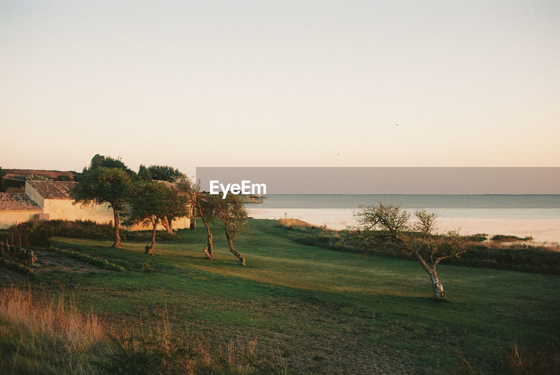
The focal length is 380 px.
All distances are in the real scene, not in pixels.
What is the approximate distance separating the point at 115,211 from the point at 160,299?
57.5 ft

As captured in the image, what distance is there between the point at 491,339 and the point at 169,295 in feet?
42.4

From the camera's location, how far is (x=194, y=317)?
1359 cm

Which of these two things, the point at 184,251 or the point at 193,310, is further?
the point at 184,251

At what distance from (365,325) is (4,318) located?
37.9ft

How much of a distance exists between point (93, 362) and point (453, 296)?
20.1 metres

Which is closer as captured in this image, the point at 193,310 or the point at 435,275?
the point at 193,310

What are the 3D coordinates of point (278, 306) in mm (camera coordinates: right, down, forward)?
(-49, 5314, 16859)

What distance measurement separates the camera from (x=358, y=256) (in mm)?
39938

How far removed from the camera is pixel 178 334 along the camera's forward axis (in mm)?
9805

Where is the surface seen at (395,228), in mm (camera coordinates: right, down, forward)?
(6323, 2268, 20672)

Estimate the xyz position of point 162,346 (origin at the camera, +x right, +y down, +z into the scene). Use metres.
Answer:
(-2.27, 3.08, 7.31)

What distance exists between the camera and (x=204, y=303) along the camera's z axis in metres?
15.9

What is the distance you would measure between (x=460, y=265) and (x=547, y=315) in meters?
17.7

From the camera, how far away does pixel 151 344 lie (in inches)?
287

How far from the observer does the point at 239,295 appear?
18.3m

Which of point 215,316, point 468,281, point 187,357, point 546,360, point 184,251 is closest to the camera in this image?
point 187,357

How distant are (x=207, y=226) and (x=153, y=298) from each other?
43.5ft

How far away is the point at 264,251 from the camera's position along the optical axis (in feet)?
135

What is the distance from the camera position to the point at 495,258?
35000 millimetres

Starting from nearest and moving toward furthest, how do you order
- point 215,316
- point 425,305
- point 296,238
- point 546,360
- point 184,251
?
point 546,360 → point 215,316 → point 425,305 → point 184,251 → point 296,238

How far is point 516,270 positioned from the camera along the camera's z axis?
1273 inches

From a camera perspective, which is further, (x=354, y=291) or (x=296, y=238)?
(x=296, y=238)
